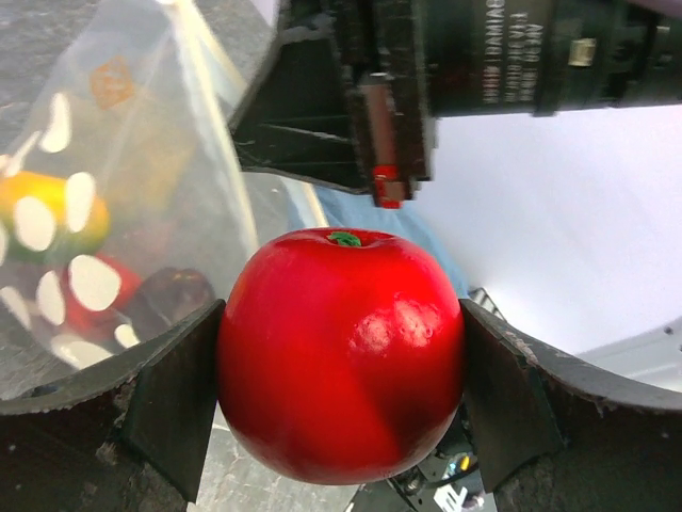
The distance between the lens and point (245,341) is 10.7 cm.
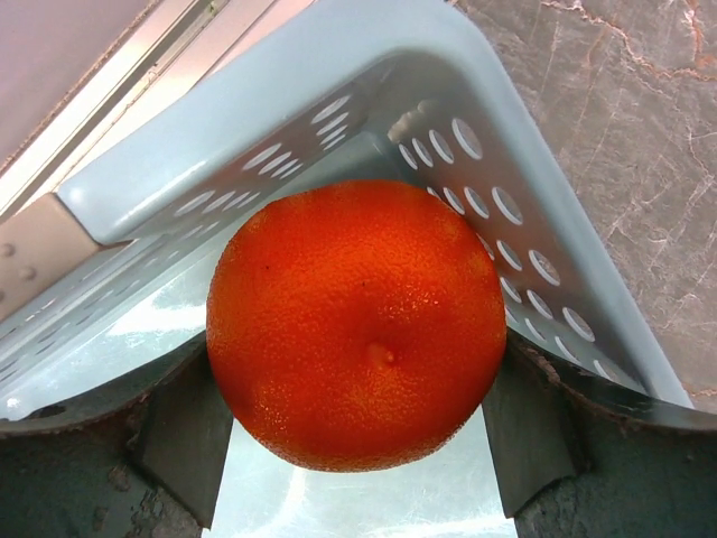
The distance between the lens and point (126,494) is 7.5 cm.
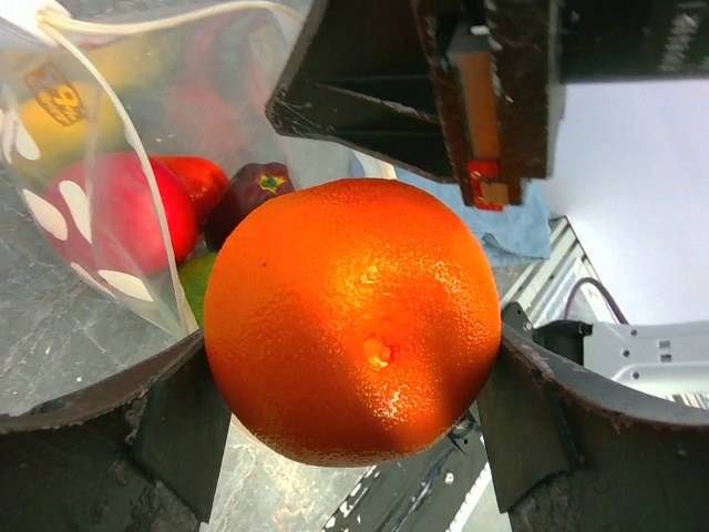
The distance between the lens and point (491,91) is 8.4 cm.
